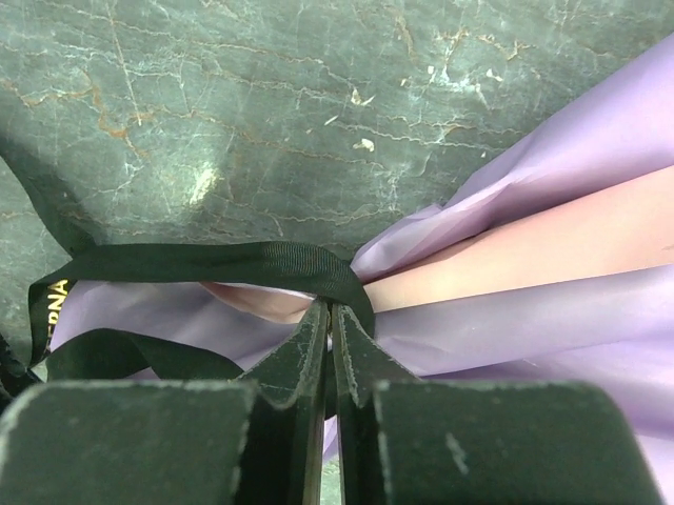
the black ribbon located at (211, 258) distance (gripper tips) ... 3 inches.
